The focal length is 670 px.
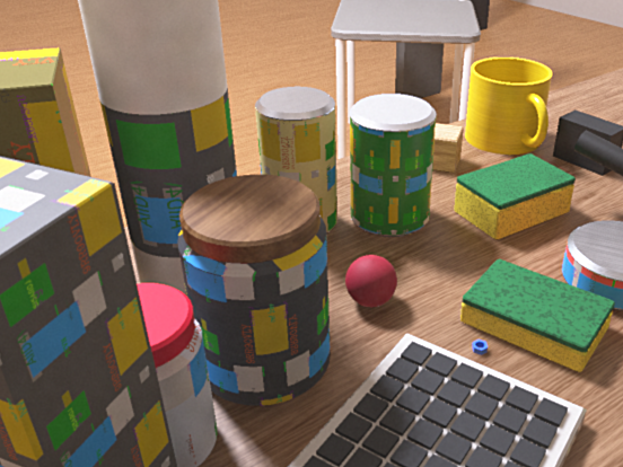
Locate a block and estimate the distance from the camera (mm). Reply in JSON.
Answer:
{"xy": [572, 132], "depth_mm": 694}

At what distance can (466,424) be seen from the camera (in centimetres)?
39.8

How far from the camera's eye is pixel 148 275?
53.9 centimetres

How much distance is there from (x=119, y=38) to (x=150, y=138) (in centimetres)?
6.7

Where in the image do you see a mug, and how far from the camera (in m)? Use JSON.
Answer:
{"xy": [508, 105], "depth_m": 0.702}

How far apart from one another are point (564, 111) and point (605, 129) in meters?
0.17

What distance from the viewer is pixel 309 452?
392mm

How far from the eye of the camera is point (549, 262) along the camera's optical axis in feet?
1.84

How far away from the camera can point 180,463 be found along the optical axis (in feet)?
1.27

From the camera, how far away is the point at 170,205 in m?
0.49

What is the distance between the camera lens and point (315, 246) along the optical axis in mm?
399

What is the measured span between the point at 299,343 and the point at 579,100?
617mm

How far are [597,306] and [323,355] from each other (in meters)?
0.20

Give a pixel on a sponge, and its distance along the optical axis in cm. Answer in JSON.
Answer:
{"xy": [514, 195], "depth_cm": 58.2}

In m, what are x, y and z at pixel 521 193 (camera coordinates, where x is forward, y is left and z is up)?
(0.585, -0.187, 0.036)

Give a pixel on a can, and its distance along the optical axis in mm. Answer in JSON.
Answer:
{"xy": [621, 264], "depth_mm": 495}

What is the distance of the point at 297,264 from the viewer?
1.272ft

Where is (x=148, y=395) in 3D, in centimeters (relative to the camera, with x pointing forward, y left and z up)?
(30.3, 7.0, -7.0)
